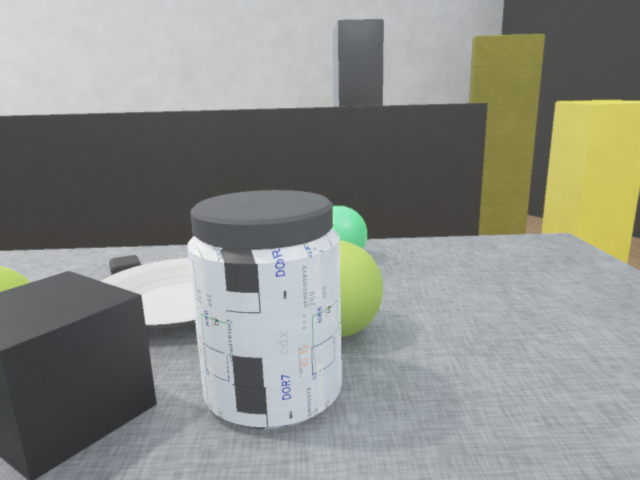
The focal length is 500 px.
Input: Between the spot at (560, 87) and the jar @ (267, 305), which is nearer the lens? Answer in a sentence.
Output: The jar @ (267, 305) is nearer the lens.
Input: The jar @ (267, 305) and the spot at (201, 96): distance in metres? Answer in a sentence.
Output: That's roughly 2.71m.
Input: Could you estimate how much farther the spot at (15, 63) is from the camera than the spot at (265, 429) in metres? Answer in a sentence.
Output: Depth difference is 1.98m.
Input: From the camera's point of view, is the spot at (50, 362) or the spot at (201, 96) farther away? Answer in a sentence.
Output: I'd go with the spot at (201, 96).
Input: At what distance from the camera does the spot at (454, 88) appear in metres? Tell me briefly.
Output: Depth: 3.80m.
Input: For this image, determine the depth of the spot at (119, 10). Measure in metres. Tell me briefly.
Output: Approximately 2.43m.
